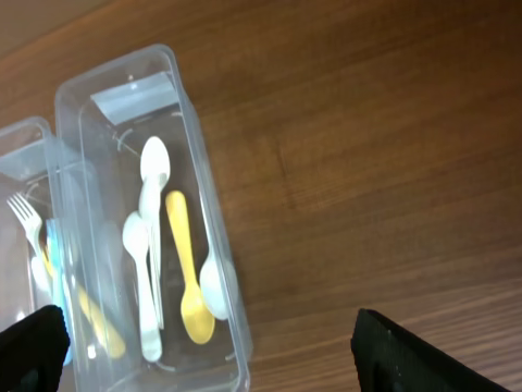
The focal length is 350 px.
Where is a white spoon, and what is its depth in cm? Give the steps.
Pixel: (136, 243)
Edges: (132, 214), (150, 360)
Apparent span = √((150 - 132)² + (360 - 214)²) = 147 px
Physical span ≈ 15.8 cm
Distance from the camera = focal length × physical span / apparent span = 350 × 15.8 / 147 = 37.6 cm
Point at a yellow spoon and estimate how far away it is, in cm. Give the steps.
Pixel: (198, 319)
Edges: (168, 194), (204, 343)
Apparent span = √((204 - 168)² + (343 - 194)²) = 153 px
Physical span ≈ 16.0 cm
Distance from the camera = focal length × physical span / apparent span = 350 × 16.0 / 153 = 36.6 cm
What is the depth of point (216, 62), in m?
0.44
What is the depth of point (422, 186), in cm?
34.0
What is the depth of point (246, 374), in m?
0.28
